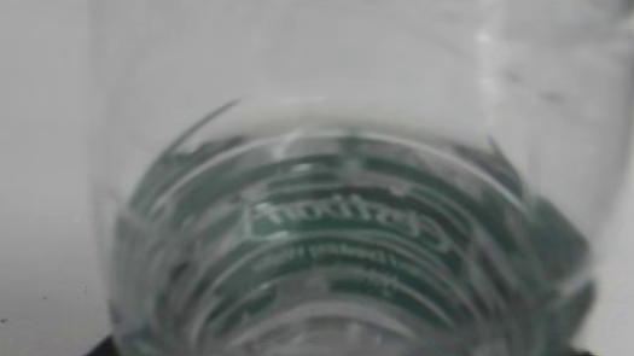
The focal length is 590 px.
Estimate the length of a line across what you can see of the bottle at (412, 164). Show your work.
Physical span ≈ 23.6 cm
Opposite edges: (93, 164), (624, 164)
Apparent span = 624 - 93 = 531 px
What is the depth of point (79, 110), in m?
0.28
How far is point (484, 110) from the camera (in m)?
0.31
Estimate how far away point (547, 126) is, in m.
0.30
